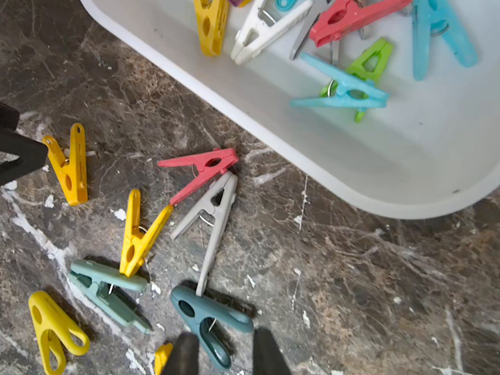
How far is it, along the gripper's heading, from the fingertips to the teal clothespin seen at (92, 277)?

~10.5 centimeters

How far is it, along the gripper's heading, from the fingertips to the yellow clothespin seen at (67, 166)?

~14.6 centimeters

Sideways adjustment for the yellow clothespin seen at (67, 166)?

11.7 centimeters to the left

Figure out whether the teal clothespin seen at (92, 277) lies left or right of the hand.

left

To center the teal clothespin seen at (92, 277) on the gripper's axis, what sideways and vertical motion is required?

9.5 centimeters to the left, 7.6 centimeters down

